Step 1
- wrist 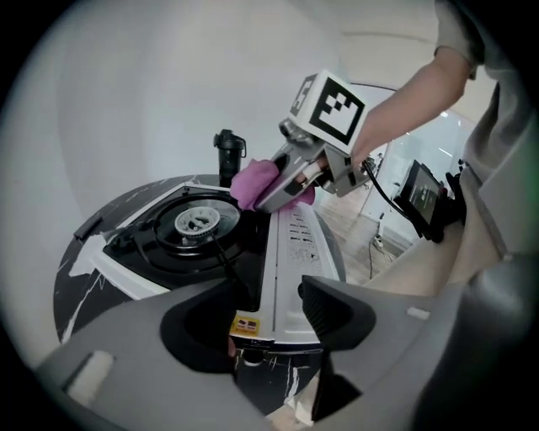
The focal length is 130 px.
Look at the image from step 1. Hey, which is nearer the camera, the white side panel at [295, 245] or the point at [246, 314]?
the point at [246, 314]

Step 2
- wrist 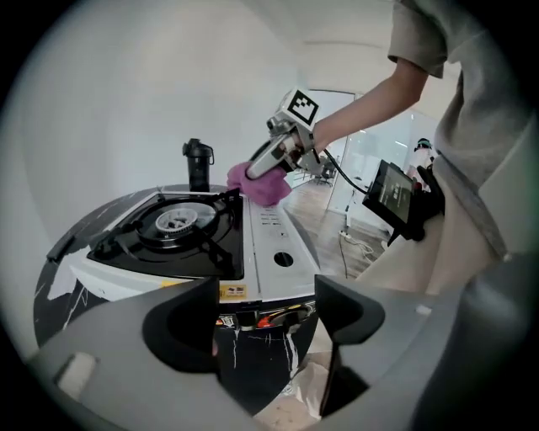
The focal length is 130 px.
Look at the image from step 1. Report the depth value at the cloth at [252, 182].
6.4 inches

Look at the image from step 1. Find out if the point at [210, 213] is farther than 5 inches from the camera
yes

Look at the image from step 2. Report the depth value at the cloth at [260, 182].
9.1 inches

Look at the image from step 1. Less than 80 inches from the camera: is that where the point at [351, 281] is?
yes

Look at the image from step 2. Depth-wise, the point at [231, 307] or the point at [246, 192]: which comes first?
the point at [231, 307]

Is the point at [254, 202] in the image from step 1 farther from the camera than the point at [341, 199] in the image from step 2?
no

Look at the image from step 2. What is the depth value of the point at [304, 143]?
7.9 inches

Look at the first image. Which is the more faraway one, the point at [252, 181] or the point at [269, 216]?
the point at [269, 216]

